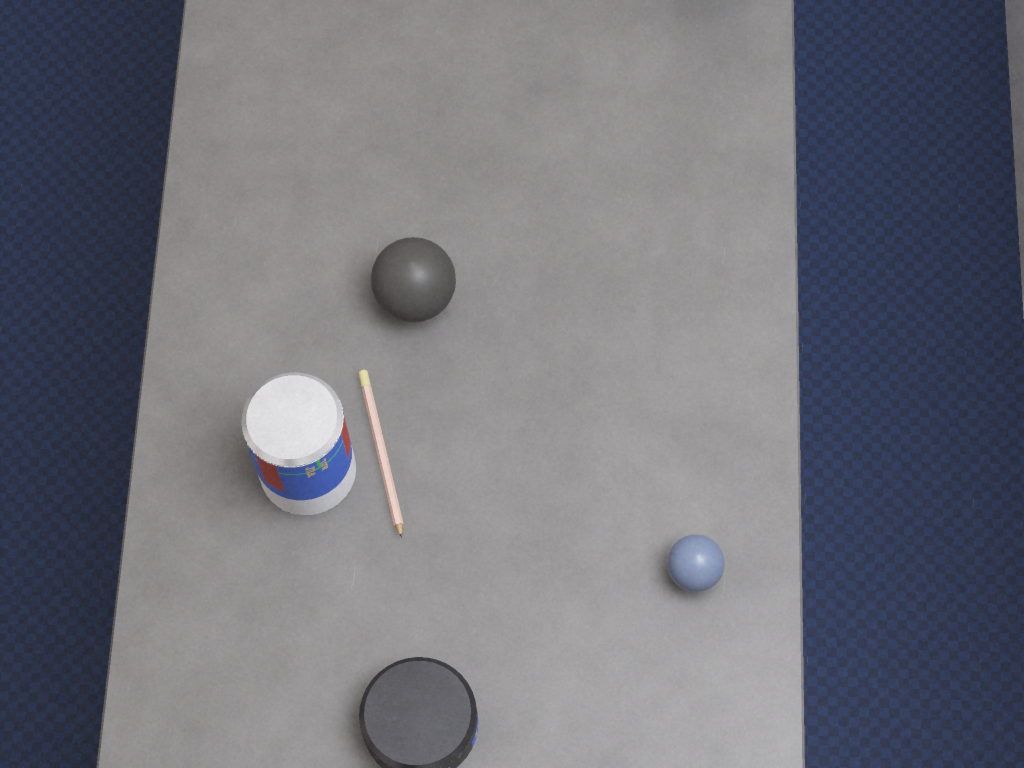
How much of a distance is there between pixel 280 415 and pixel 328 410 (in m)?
0.035

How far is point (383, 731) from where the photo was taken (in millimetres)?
1591

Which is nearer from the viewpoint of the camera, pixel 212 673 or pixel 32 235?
pixel 212 673

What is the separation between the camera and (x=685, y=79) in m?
1.841

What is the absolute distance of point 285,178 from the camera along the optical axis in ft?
5.953

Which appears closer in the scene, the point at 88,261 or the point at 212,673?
the point at 212,673

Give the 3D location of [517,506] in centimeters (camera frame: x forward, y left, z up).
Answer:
(169.4, -0.4, -9.3)

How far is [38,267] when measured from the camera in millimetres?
2467

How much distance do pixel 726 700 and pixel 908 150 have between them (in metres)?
1.038

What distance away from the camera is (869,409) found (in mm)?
2370

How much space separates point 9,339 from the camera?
243.2cm

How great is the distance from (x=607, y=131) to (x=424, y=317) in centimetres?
23.5

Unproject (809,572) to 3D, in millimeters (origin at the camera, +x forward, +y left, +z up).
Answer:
(2299, -308, -195)

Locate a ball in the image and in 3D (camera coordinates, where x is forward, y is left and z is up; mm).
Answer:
(696, 563), at (1628, -135, -132)

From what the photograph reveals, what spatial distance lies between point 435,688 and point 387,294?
311 mm

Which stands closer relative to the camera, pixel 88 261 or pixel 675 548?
pixel 675 548

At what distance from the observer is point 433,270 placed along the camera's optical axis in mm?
1709

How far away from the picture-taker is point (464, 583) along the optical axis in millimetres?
1671
